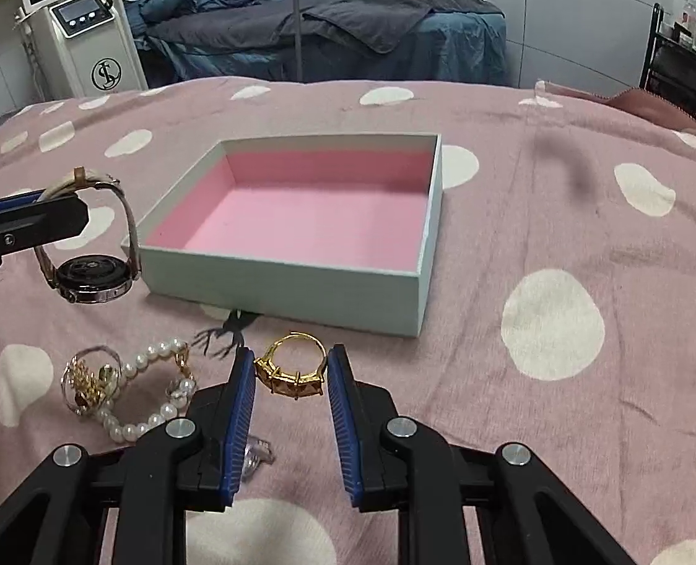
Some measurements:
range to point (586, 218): 10 in.
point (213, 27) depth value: 45 in.
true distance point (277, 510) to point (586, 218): 11 in.
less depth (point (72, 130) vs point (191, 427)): Point (191, 427).
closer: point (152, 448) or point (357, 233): Point (152, 448).
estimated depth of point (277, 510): 6 in.
